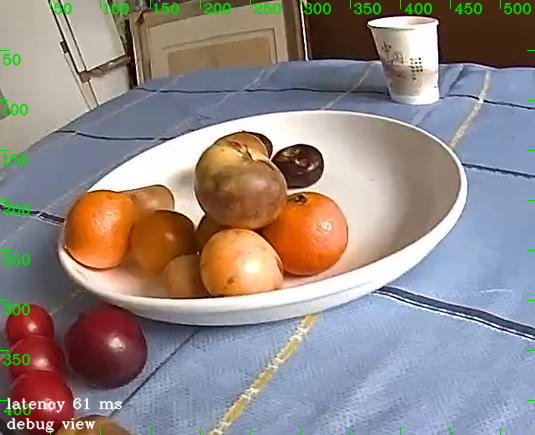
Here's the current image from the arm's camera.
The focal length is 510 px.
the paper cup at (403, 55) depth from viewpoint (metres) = 0.48
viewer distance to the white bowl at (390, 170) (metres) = 0.35
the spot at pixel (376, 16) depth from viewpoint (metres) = 1.29
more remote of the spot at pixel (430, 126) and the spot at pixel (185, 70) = spot at pixel (185, 70)
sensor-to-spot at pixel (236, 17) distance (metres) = 1.46
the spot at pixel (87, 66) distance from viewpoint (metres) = 1.62
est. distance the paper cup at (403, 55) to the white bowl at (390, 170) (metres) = 0.19
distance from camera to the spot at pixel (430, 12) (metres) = 1.21
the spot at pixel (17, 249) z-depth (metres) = 0.40
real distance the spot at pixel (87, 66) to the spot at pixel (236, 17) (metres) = 0.55
